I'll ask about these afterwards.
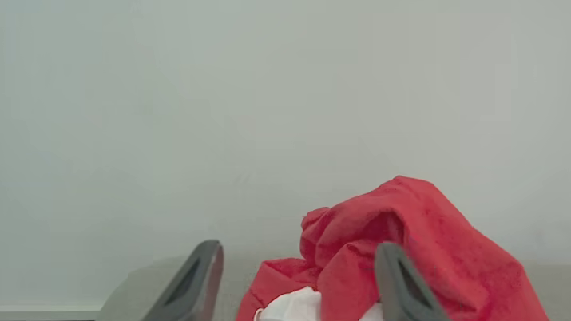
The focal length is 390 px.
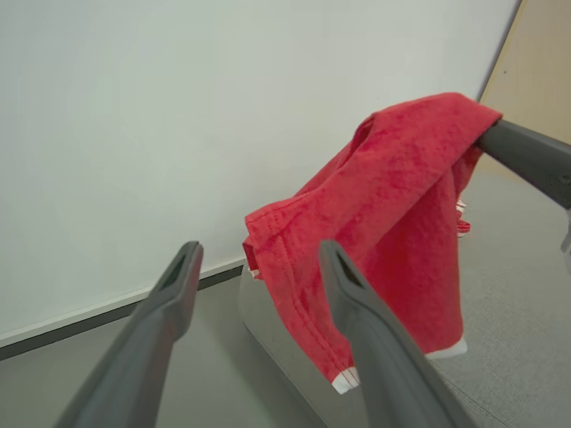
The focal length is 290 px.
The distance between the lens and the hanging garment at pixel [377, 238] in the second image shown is 161 millimetres.
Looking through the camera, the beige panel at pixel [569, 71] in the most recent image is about 1202 millimetres away.
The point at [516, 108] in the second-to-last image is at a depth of 701 millimetres.
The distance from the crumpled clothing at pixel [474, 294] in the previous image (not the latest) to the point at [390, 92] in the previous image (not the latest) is 462 millimetres.
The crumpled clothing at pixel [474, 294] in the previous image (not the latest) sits 233 millimetres from the camera.
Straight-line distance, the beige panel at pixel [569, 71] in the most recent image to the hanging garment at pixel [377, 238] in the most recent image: 1582 millimetres.
